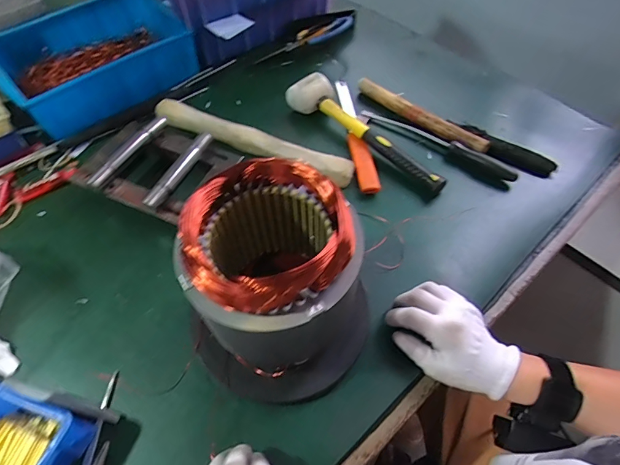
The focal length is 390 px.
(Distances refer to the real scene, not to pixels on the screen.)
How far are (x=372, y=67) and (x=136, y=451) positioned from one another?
33.90 inches

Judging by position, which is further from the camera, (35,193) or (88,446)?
(35,193)

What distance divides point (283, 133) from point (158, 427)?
469mm

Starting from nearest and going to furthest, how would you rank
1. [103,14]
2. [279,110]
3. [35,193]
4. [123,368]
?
[123,368], [35,193], [279,110], [103,14]

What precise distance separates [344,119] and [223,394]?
430 millimetres

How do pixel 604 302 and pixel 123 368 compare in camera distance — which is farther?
pixel 604 302

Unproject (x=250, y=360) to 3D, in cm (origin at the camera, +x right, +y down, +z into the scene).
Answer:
(-6.1, 13.2, 39.8)

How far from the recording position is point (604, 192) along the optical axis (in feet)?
1.888

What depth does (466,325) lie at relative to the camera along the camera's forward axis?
15.09 inches

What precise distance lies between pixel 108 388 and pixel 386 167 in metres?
0.446

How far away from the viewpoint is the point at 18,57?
653 millimetres

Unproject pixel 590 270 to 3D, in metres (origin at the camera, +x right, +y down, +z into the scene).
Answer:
(0.513, 0.070, 0.707)

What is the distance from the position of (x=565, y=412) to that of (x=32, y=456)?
48.6cm

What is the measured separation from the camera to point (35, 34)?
25.93 inches

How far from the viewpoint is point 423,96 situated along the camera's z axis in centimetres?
87.4

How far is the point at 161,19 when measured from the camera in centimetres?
71.5

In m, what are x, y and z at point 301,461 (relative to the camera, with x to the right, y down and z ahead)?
(-0.008, 0.215, 0.363)

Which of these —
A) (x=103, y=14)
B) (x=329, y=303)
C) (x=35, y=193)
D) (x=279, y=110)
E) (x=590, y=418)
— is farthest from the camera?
(x=103, y=14)

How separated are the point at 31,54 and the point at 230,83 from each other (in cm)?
33.9

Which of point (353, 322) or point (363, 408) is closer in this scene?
point (363, 408)

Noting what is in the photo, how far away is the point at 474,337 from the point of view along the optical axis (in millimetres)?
380

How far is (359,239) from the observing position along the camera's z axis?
32.1 centimetres

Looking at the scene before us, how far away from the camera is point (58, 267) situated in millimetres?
487
